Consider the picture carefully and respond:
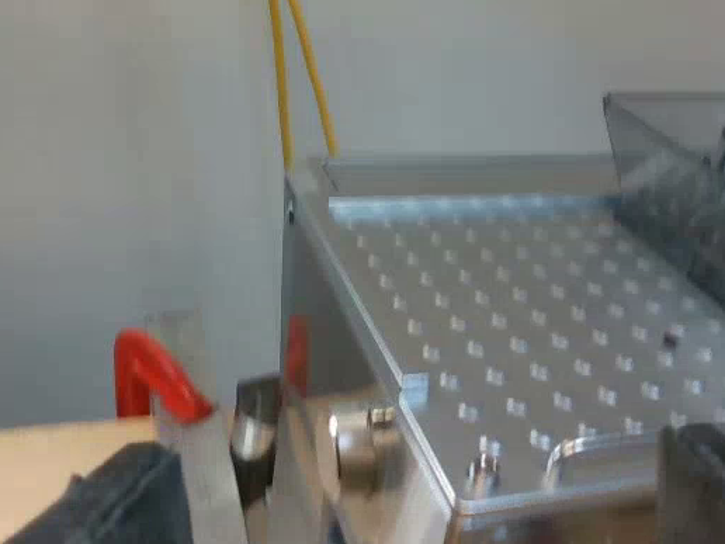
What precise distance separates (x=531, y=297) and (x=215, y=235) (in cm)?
49.6

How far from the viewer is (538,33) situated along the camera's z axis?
76.6 centimetres

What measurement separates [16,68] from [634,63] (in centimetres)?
54.1

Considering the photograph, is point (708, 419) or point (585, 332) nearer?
point (708, 419)

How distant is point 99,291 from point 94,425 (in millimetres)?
132

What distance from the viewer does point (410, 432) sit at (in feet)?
0.888

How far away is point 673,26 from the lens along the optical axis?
0.805 meters

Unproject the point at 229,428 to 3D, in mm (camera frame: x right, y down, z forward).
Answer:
(-104, 122, 669)

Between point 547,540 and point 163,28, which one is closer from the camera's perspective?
point 547,540

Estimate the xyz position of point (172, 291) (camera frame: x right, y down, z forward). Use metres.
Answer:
(-0.179, 0.019, 0.813)

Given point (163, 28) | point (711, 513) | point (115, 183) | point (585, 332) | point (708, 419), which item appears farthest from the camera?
point (115, 183)

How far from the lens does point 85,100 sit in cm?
69.8

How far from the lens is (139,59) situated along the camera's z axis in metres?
0.690

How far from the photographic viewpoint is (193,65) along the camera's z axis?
2.303 feet

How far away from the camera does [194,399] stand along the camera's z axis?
26.40 inches

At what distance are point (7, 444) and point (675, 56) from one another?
27.16 inches

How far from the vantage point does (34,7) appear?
25.66 inches
